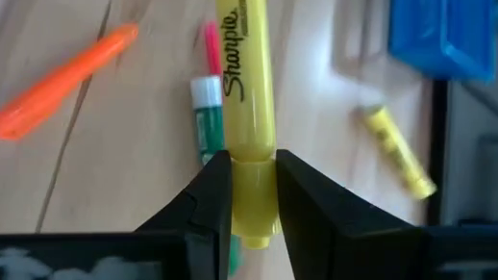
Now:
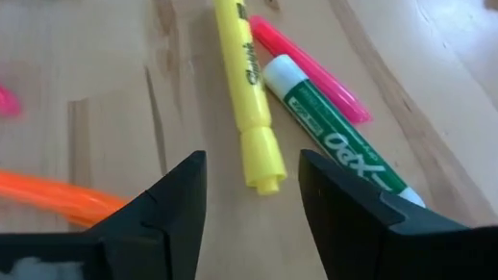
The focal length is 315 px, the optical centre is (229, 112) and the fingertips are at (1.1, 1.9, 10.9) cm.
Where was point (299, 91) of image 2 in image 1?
[209, 113]
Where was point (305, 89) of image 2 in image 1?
[214, 113]
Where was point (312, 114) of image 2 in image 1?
[206, 134]
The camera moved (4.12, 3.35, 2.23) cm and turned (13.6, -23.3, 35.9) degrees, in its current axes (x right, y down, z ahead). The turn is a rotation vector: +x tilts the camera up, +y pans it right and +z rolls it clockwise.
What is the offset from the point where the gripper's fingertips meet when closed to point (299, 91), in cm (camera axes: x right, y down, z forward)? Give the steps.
Match in image 1: (209, 113)
Lens distortion: small
With the camera's turn undone = (209, 113) rotated by (-13.6, 23.3, -35.9) degrees = (364, 158)
Disparity in y = 158 - 91 = 67 px
Pixels from centre = 158 - 112 = 46 px
Depth = (focal length × move down - pixels from centre × move ahead) / disparity = (315 × 3.35 - 46 × 2.23) / 67 = (1055.25 - 102.58) / 67 = 952.67 / 67 = 14.2 cm
Right of the camera = (x - centre x) × depth / focal length = (299 - 229) × 14.2 / 315 = 3.2 cm
Down from the camera = (y - centre y) × depth / focal length = (91 - 112) × 14.2 / 315 = -0.9 cm
From the fingertips = (right, down, depth) - fingertips = (3.2, -0.9, 14.2) - (1.1, 1.9, 10.9) = (2.1, -2.8, 3.3) cm
Is that point where the fingertips would close? no
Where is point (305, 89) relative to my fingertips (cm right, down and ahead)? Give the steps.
Match in image 1: (214, 113)
Lens distortion: small
With the camera's turn undone = (214, 113) rotated by (-13.6, 23.3, -35.9) degrees = (369, 155)
Disparity in y = 155 - 89 = 66 px
Pixels from centre = 155 - 112 = 43 px
Depth = (focal length × move down - pixels from centre × move ahead) / disparity = (315 × 3.35 - 43 × 2.23) / 66 = (1055.25 - 95.89) / 66 = 959.36 / 66 = 14.5 cm
Right of the camera = (x - centre x) × depth / focal length = (305 - 229) × 14.5 / 315 = 3.5 cm
Down from the camera = (y - centre y) × depth / focal length = (89 - 112) × 14.5 / 315 = -1.1 cm
From the fingertips = (right, down, depth) - fingertips = (3.5, -1.1, 14.5) - (1.1, 1.9, 10.9) = (2.4, -3.0, 3.6) cm
Is that point where the fingertips would close? no
